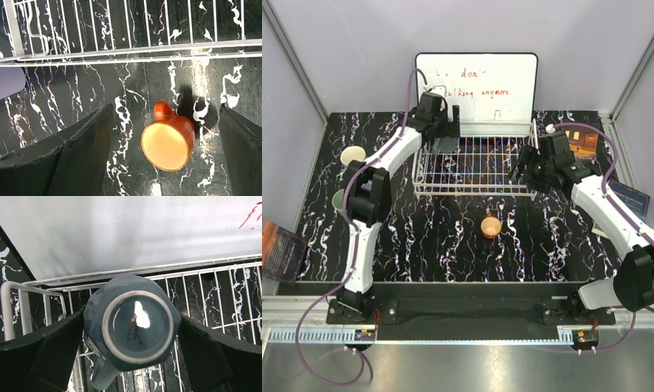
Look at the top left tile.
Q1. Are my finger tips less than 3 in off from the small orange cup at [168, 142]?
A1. nope

